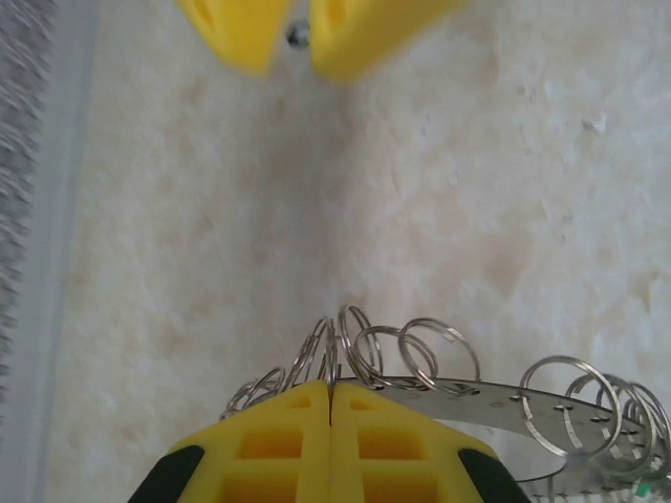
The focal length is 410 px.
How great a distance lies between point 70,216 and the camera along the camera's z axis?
0.560 meters

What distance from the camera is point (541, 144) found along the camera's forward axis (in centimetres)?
28.2

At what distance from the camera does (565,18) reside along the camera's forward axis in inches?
11.23

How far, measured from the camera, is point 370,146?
0.347m

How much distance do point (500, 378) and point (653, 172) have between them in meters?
0.159

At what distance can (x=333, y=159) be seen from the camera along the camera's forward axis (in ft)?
1.193

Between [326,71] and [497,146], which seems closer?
[326,71]

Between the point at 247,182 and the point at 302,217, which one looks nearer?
the point at 302,217

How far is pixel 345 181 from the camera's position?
0.355 meters

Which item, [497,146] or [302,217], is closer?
[497,146]

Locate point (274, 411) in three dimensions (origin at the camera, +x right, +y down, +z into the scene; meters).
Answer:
(-0.010, 0.029, 0.077)

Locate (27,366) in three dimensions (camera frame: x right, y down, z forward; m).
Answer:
(-0.393, 0.146, 0.533)

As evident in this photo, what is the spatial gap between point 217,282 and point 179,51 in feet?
0.959

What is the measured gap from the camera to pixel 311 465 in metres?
0.060

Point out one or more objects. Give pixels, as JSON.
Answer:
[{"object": "keyring", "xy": [493, 403]}]

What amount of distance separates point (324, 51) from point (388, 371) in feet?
0.875

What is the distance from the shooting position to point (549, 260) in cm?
27.0

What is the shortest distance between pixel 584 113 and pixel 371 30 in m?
0.254
